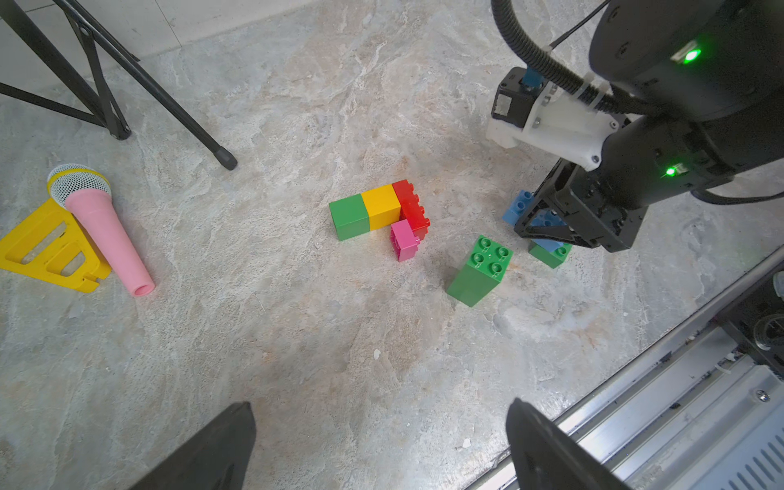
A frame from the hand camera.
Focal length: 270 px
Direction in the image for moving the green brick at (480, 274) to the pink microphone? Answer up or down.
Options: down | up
up

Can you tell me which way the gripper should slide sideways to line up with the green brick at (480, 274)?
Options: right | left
right

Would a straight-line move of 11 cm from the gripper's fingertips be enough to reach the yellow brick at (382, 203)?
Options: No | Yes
No

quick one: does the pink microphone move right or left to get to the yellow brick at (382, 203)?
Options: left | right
right

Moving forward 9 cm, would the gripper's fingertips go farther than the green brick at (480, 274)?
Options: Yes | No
No

